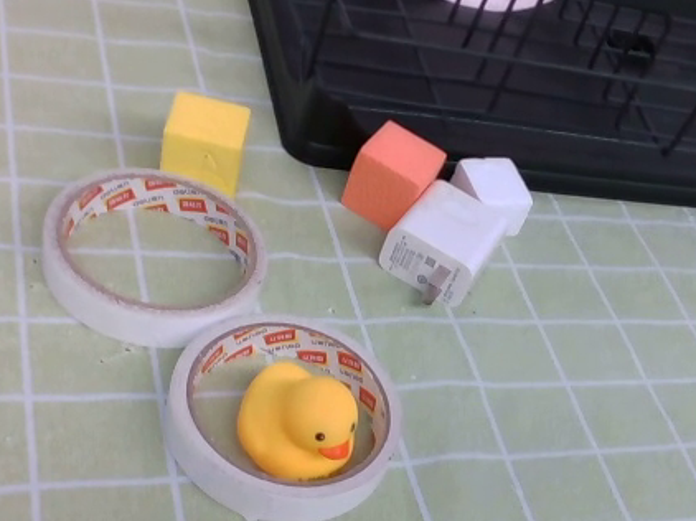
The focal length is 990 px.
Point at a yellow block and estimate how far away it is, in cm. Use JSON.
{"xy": [203, 142], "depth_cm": 44.6}
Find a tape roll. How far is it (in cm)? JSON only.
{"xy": [134, 188], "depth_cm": 44.9}
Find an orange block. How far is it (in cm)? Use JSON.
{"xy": [398, 164], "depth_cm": 48.8}
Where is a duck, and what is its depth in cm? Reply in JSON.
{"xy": [299, 417], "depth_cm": 36.9}
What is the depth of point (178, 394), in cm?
37.9
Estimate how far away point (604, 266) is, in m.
0.550
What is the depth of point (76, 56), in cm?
51.7
